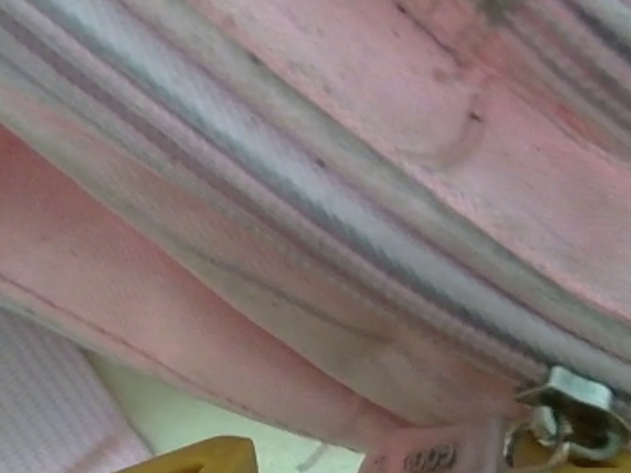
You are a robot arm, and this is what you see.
<question>Suppose a laser rangefinder on the camera measures both. Which reflection returns sooner, the metal slider at (570, 417) or the pale webbing strap at (11, 382)?</question>
<answer>the metal slider</answer>
<question>Turned upside down, would this picture show the pale webbing strap at (11, 382) on the gripper's right?</question>
<answer>yes</answer>
<question>Consider two claims. First: the metal slider at (570, 417) is farther from the lens than the pale webbing strap at (11, 382). Second: the pale webbing strap at (11, 382) is farther from the lens than the metal slider at (570, 417). Which one is wrong, the first claim or the second claim?</question>
<answer>the first claim</answer>
<question>Suppose you trimmed away the left half of the picture. Would most of the pale webbing strap at (11, 382) remain?</question>
<answer>no</answer>
<question>Which half of the picture (right or left) would you mask so that the metal slider at (570, 417) disappears?</question>
<answer>right</answer>
